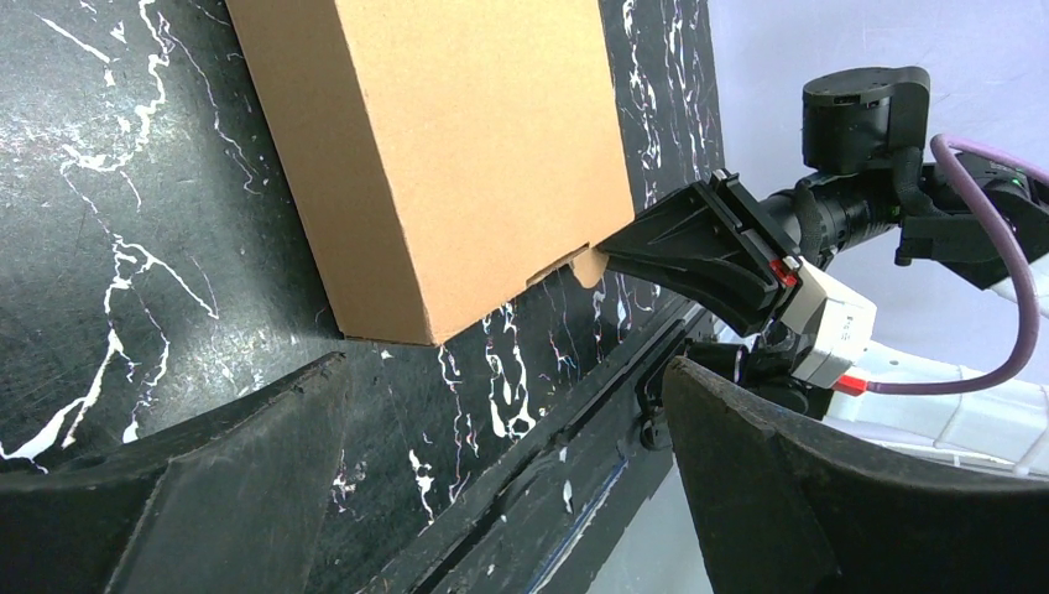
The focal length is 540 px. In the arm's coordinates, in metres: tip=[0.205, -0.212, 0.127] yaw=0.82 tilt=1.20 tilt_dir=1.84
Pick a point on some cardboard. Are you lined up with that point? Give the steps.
Cardboard: pixel (438, 104)
Going straight down, the gripper lands at: (284, 351)
Offset right in the image ≈ 0.024 m
Offset up in the image ≈ 0.096 m
Image right, in the arm's axes = (cos(yaw), sin(yaw)) = (cos(0.82), sin(0.82)) = (0.682, 0.731)
Image up, in the arm's axes = (-sin(yaw), cos(yaw)) = (-0.731, 0.682)
Move = offset right · image right + offset up · image up = 0.024 · (0.682, 0.731) + 0.096 · (-0.731, 0.682) = (-0.054, 0.083) m
Target = tip + move = (0.205, -0.212) + (-0.054, 0.083) = (0.151, -0.129) m
Distance to move = √((-0.054)² + 0.083²) = 0.099 m
Lined up (within 0.02 m)? 0.099 ≥ 0.02, so no
